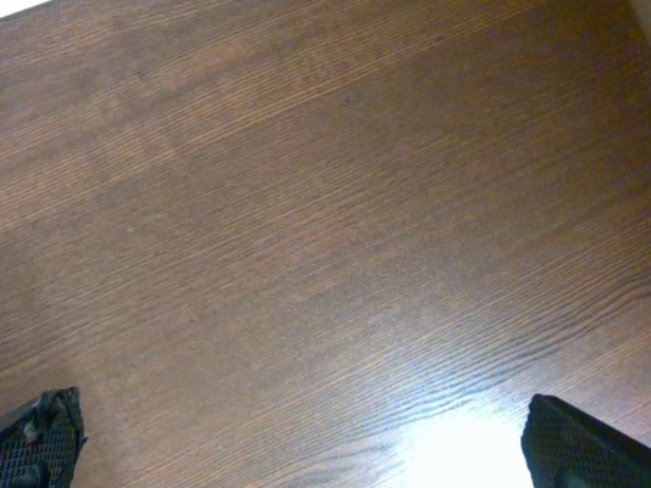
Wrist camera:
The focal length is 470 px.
Tell me how far into the scene the point at (x=181, y=158) sits, measured from the camera.
Options: 0.350 m | 0.208 m
Answer: 0.350 m
If I'm looking through this camera, how far away is the point at (x=385, y=116)?
Options: 0.726 m | 0.383 m
Answer: 0.383 m
I need the actual distance from the point at (x=374, y=269) to the point at (x=259, y=261), not the on-screen one.
Options: 0.045 m | 0.022 m | 0.184 m | 0.091 m
Answer: 0.091 m
If I'm looking through this camera, how far away is the point at (x=130, y=470)?
Options: 0.157 m | 0.075 m | 0.329 m
Answer: 0.329 m
